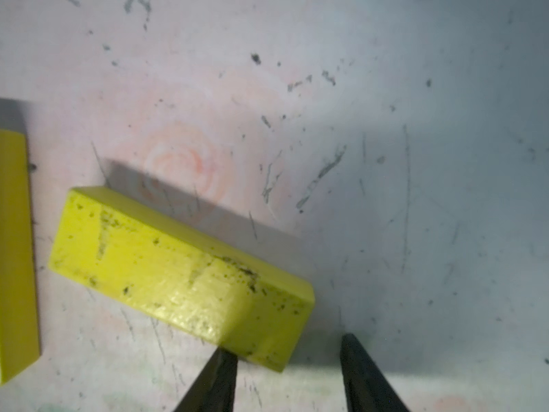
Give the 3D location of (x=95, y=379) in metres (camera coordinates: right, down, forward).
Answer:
(-0.081, 0.074, 0.106)

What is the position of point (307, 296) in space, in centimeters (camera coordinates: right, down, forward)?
(1.2, 2.9, 7.9)

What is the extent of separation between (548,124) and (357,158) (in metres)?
0.070

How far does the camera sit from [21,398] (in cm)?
10.9

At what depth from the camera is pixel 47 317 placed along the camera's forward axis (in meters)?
0.103

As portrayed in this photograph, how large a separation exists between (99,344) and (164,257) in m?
0.065

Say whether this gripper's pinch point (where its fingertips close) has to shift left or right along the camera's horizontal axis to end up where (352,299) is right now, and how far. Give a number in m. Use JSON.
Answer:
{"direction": "right", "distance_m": 0.029}

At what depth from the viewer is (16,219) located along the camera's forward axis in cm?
9.2

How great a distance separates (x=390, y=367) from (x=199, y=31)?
0.480ft

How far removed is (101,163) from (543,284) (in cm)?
18.2

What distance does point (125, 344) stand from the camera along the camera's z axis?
10.3 cm

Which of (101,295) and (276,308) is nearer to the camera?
(276,308)

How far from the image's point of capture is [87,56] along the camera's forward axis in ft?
0.298

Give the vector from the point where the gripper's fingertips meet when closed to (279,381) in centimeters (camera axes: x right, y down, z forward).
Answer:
(-0.2, 1.9, 0.6)

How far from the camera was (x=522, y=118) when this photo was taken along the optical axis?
83 millimetres

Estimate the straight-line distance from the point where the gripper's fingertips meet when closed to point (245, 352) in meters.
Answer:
0.021

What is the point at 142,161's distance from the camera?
0.094 meters

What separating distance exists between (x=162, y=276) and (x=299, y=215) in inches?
2.06

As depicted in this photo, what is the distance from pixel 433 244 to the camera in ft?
0.293

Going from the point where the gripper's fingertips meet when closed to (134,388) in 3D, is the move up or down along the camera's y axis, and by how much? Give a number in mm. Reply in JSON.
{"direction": "down", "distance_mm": 24}

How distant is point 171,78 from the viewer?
9.0 centimetres

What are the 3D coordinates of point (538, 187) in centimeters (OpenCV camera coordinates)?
(10.1, -0.6, 8.5)

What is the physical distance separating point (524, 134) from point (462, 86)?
0.029m
